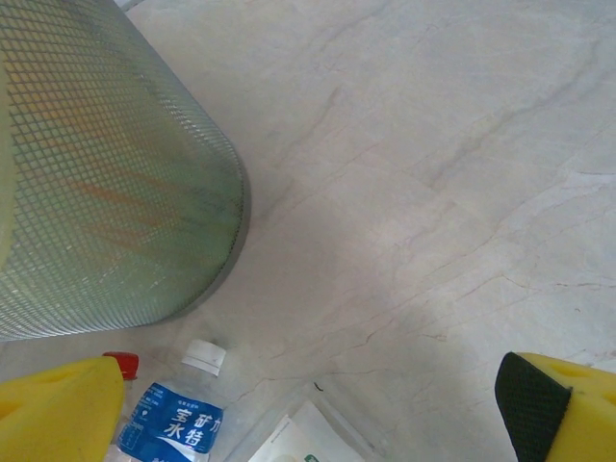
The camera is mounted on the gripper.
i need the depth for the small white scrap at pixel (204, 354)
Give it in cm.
29.9 cm.
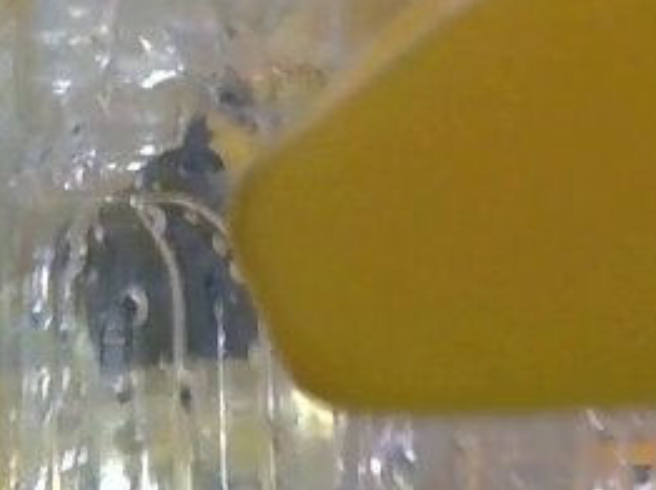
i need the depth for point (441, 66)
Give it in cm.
4.8 cm.
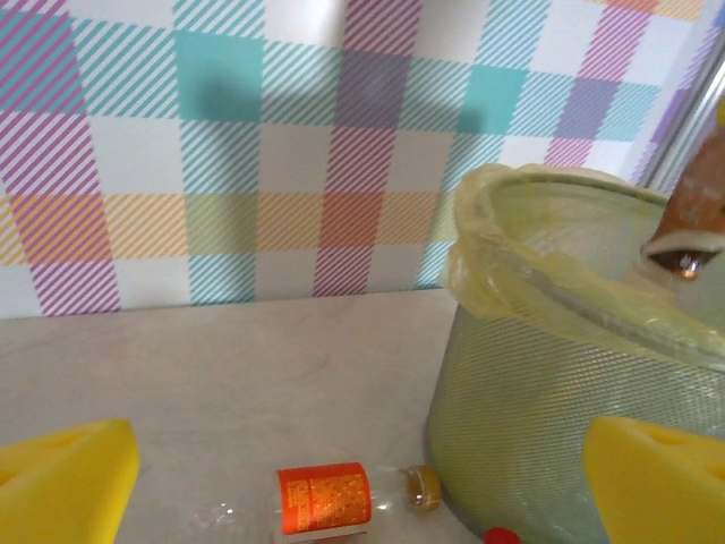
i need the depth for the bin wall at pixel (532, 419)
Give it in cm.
31.2 cm.
